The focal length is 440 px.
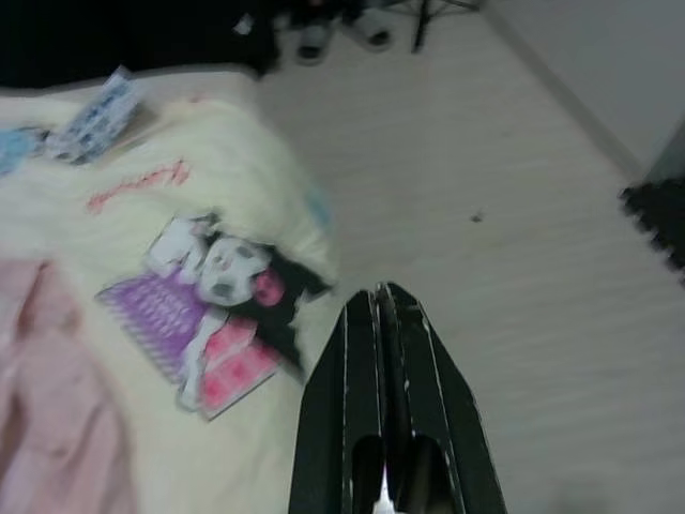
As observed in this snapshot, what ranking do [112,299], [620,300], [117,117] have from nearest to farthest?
[112,299]
[117,117]
[620,300]

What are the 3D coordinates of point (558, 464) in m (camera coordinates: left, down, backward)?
(-0.386, 0.384, -0.807)

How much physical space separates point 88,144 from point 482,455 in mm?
688

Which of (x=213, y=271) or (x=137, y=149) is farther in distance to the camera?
(x=137, y=149)

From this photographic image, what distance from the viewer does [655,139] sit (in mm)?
1003

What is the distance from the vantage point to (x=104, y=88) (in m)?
0.648

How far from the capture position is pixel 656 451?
806 millimetres

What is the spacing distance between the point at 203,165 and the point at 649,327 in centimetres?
90.6

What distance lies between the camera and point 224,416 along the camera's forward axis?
0.353m

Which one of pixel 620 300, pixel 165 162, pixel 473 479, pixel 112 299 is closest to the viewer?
pixel 473 479

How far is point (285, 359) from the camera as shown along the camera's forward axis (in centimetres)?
39.9

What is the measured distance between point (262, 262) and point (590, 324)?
0.754 meters

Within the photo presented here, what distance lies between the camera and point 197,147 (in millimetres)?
560

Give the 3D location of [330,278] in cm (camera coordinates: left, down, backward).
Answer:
(2.3, 2.6, -52.2)

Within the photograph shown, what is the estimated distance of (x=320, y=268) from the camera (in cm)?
51.6

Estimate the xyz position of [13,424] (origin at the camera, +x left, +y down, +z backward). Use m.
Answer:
(0.249, 0.123, -0.319)

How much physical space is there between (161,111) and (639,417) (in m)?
0.993

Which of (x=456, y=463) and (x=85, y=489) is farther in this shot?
(x=85, y=489)

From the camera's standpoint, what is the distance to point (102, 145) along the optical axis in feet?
1.977

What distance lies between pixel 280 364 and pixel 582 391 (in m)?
0.705

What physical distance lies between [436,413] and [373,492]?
1.6 centimetres

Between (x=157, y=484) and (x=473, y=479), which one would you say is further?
(x=157, y=484)

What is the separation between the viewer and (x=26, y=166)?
1.900 feet
